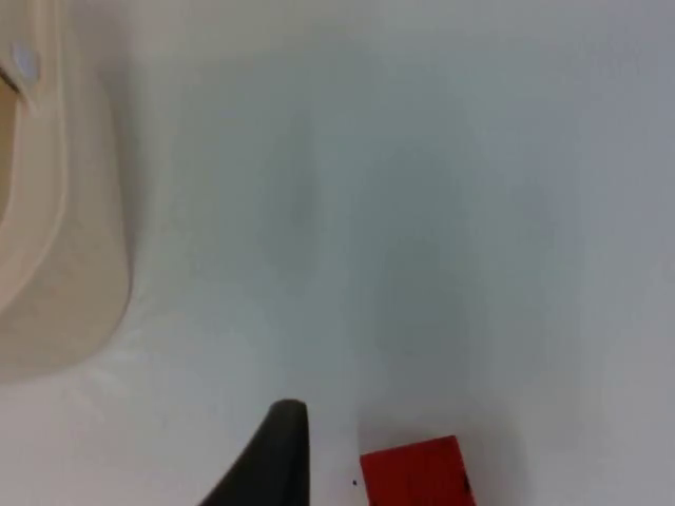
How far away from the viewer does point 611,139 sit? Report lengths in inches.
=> approx. 16.9 inches
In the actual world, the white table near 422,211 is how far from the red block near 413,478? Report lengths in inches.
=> approx. 6.8 inches
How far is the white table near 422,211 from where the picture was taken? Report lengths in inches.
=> approx. 16.4 inches
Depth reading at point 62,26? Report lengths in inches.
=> approx. 12.3 inches
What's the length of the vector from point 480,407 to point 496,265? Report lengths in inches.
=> approx. 3.5 inches
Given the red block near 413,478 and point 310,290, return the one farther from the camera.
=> point 310,290
